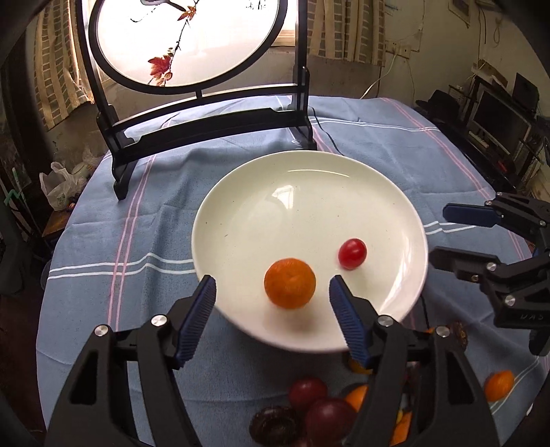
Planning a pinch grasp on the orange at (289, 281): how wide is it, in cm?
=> 4.4 centimeters
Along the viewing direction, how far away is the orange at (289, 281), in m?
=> 0.164 meters
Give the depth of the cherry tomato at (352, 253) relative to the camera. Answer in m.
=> 0.195 meters
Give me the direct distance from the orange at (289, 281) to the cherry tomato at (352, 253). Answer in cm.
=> 7.4 centimeters
